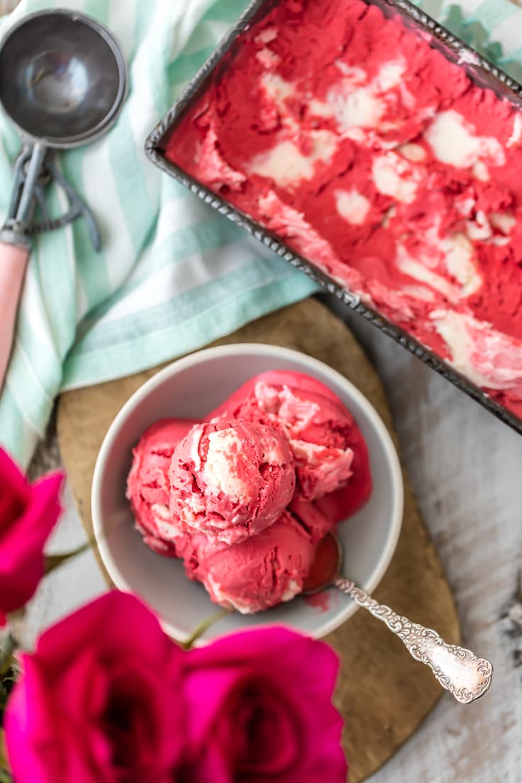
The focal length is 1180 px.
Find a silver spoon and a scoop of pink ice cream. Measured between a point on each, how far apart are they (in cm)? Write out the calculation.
Silver spoon: pixel (411, 634), depth ~ 49.3 cm
Scoop of pink ice cream: pixel (309, 436), depth ~ 53.5 cm
Gap across the image ~ 9.1 cm
Depth gap = 53.5 - 49.3 = 4.2 cm
Straight-line distance = sqrt(gap across the image**2 + depth gap**2) = sqrt(9.1**2 + 4.2**2) = 10.0 cm
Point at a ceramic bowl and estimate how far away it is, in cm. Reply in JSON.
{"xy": [195, 401], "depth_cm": 57.5}
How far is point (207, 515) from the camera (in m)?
0.494
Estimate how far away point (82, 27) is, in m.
0.603
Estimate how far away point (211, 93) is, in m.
0.588
